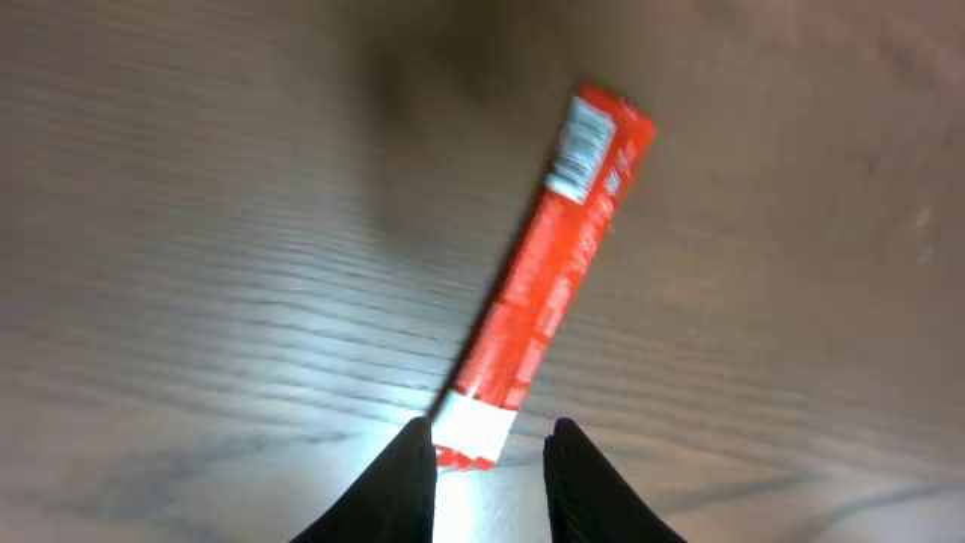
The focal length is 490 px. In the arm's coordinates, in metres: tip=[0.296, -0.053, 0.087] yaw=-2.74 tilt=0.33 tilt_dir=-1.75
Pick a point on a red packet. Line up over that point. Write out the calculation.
Red packet: pixel (608, 130)
Spot straight below the gripper: (438, 313)
Error right in the picture ≈ 0.062 m
Error up in the picture ≈ 0.070 m
Picture right, in the arm's axes = (cos(yaw), sin(yaw)) = (cos(-2.74), sin(-2.74)) = (-0.920, -0.391)
Picture up, in the arm's axes = (-sin(yaw), cos(yaw)) = (0.391, -0.920)
Move = error right × picture right + error up × picture up = 0.062 × (-0.920, -0.391) + 0.070 × (0.391, -0.920) = (-0.030, -0.089) m
New position = tip + move = (0.296, -0.053) + (-0.030, -0.089) = (0.266, -0.142) m
Length of the move = √((-0.030)² + (-0.089)²) = 0.094 m
Already lined up (within 0.02 m)? 0.094 ≥ 0.02, so no
